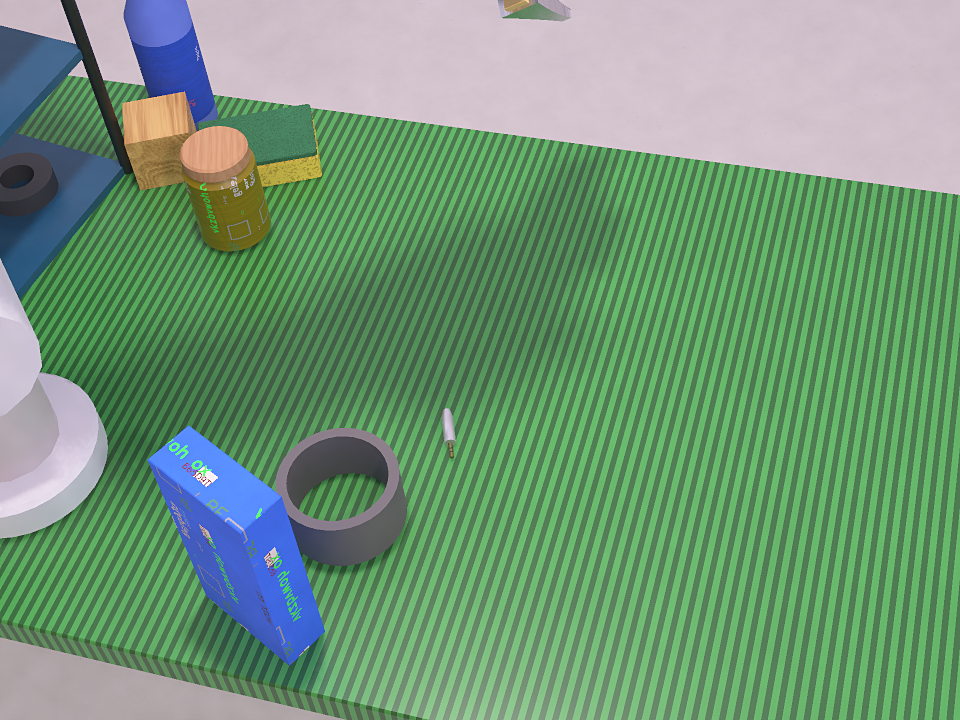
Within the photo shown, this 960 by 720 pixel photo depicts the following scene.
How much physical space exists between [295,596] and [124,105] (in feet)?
1.881

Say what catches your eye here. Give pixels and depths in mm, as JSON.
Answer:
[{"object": "jar", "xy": [225, 188], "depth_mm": 1242}, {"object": "plug", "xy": [448, 430], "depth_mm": 1149}]

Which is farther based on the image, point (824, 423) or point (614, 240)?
point (614, 240)

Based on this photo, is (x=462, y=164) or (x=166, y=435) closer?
(x=166, y=435)

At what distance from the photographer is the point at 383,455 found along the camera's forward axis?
1090 millimetres

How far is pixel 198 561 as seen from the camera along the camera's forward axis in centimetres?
102.8

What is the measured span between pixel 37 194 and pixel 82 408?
0.903 feet

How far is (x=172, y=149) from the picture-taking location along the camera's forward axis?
1337 mm

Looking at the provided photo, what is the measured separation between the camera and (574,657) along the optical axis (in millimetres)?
1025

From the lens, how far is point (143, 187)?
1364 mm

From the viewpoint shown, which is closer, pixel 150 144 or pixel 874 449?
pixel 874 449

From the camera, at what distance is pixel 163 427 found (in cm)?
118.5

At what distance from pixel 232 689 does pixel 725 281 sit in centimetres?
52.4

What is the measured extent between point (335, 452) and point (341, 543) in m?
0.084

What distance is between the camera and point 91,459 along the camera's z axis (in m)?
1.134

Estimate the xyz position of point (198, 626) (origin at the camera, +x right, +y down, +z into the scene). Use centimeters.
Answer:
(-20.4, 19.4, 106.4)

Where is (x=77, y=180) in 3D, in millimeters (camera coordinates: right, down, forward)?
(-376, -168, 1370)

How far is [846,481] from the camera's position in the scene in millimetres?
1100
